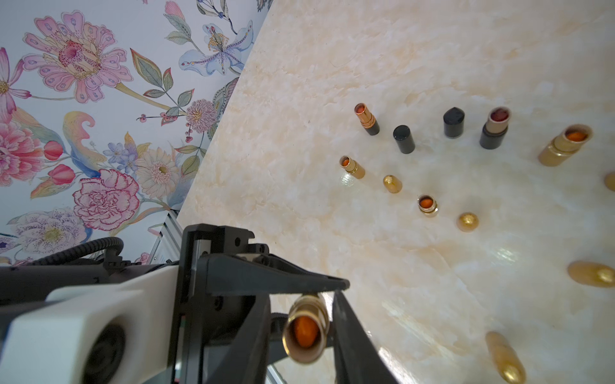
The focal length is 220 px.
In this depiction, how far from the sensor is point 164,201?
639mm

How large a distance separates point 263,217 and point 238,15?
52.5 centimetres

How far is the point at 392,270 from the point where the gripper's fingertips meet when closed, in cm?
22.8

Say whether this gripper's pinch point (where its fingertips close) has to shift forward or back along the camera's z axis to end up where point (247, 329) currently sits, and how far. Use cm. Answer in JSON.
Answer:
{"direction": "back", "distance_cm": 2.2}

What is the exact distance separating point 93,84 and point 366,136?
0.561 m

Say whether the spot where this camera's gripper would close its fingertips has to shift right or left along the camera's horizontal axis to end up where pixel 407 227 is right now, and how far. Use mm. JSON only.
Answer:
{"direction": "right", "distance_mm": 140}

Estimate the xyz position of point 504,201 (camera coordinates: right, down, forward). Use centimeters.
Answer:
(22.5, 1.7, 23.5)

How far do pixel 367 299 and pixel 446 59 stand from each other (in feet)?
1.089

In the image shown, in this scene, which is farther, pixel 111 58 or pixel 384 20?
pixel 111 58

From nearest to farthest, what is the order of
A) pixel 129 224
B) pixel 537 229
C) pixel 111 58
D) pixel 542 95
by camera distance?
pixel 537 229
pixel 542 95
pixel 111 58
pixel 129 224

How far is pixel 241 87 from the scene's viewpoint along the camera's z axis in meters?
0.586

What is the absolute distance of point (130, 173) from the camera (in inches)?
21.79

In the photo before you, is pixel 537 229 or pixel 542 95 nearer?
pixel 537 229

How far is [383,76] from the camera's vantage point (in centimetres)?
35.3

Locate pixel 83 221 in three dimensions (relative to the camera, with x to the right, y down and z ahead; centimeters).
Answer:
(-52.7, 8.5, 52.2)

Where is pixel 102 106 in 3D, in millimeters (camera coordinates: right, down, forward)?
(-433, -159, 470)

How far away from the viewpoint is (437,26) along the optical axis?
12.68 inches

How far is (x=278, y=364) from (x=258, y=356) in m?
0.343

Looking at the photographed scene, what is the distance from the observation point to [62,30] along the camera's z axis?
1.288 ft

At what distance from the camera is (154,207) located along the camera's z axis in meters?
0.627

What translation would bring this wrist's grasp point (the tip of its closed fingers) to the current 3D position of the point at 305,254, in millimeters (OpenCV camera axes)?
(8, 59, 264)

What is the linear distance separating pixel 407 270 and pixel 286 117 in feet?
1.126

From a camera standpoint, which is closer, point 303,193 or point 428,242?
point 428,242

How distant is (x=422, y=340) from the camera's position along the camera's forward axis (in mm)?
248

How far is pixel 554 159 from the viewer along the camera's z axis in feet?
0.685

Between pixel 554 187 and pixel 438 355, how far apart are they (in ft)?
0.667

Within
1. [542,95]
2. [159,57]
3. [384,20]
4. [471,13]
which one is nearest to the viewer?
[542,95]
